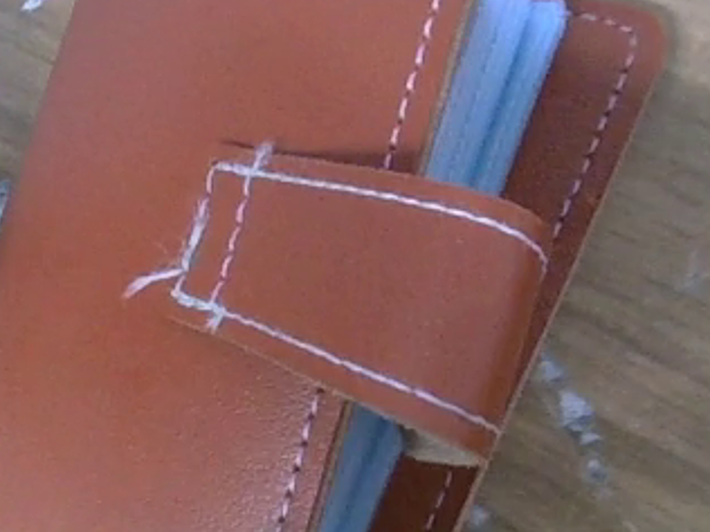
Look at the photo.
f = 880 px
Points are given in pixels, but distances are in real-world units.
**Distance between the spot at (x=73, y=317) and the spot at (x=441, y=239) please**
around 0.056 meters

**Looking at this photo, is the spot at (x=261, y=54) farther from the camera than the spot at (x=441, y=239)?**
yes

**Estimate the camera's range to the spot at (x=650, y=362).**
around 0.118 meters

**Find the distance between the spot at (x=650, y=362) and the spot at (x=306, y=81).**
around 0.057 meters

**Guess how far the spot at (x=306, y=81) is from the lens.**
around 0.101 meters

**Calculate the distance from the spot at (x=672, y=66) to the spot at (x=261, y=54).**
around 0.055 meters

